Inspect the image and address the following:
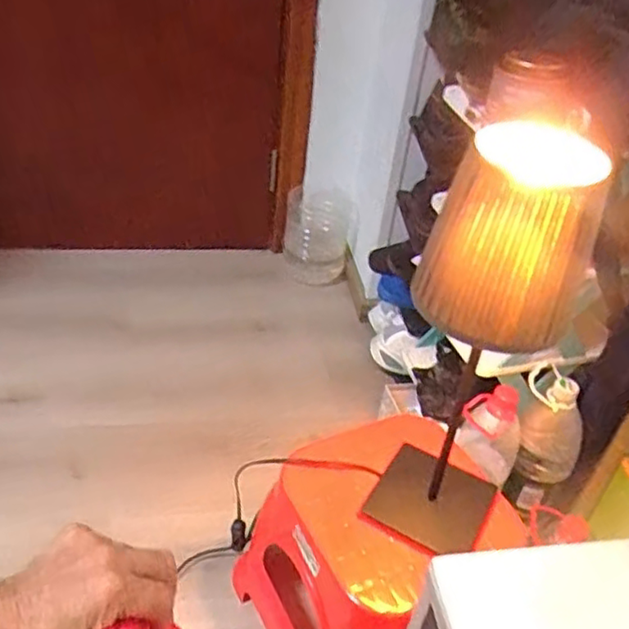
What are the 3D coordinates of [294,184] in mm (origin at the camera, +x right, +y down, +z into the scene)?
(-47, -301, 1489)

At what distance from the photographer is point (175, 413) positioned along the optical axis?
1.168 m

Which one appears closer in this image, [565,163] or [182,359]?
[565,163]

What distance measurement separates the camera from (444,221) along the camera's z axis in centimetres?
54.0

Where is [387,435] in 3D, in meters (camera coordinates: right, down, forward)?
(0.098, 0.162, 0.859)

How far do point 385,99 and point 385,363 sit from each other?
592 mm

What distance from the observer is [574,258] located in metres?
0.507

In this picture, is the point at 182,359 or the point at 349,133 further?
the point at 349,133

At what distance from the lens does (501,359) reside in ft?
2.912

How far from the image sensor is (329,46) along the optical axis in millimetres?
1349

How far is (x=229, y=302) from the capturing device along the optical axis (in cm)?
144.1

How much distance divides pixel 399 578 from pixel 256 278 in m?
0.953

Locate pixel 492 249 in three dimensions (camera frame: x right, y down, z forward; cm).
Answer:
(13.9, -5.1, 50.2)

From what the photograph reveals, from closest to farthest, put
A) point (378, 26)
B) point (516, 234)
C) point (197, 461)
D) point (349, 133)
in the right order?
point (516, 234) < point (197, 461) < point (378, 26) < point (349, 133)

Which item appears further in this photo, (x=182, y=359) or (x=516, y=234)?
(x=182, y=359)

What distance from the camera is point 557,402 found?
0.887 m

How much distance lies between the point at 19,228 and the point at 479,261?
1.272 meters

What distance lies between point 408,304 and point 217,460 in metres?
0.496

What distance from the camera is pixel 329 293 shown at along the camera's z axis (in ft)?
4.889

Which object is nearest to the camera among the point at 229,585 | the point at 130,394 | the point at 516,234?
the point at 516,234

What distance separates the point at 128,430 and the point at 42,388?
0.667ft

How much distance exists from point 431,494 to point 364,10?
97.6 cm

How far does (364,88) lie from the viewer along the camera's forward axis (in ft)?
4.637
